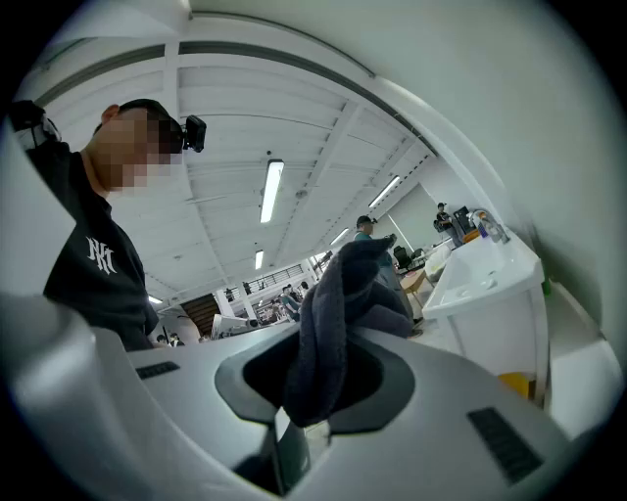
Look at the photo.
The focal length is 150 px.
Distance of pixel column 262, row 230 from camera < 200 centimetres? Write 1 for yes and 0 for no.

0

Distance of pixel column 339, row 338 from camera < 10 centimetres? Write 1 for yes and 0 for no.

1

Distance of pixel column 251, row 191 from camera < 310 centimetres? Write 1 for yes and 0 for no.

1

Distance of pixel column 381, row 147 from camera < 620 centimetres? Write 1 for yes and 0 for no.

1

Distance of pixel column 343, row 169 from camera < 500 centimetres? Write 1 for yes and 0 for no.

1

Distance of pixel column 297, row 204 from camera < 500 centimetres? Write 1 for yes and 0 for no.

1

